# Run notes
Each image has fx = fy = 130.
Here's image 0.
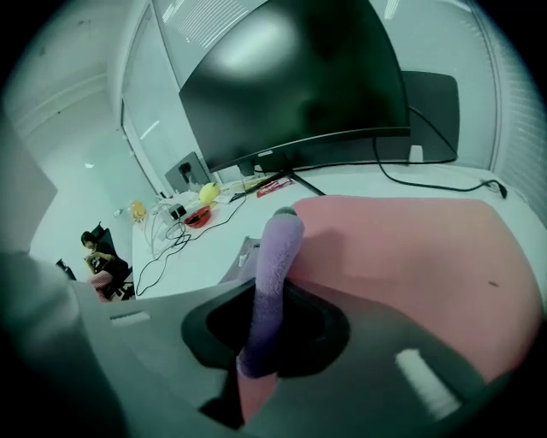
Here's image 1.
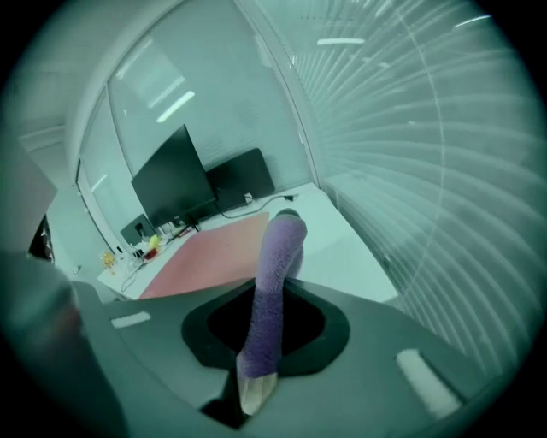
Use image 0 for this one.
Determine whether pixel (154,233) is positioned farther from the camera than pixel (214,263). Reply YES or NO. YES
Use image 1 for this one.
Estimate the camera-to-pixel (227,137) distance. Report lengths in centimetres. 62 cm
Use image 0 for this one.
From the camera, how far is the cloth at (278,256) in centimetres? 9 cm
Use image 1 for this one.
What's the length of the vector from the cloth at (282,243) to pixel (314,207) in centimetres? 36 cm
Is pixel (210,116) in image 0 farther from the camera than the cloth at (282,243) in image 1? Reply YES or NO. YES
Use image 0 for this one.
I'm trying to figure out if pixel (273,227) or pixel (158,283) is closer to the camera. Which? pixel (273,227)
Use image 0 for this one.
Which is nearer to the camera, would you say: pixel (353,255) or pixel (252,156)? pixel (353,255)
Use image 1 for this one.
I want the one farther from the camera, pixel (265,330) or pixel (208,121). pixel (208,121)
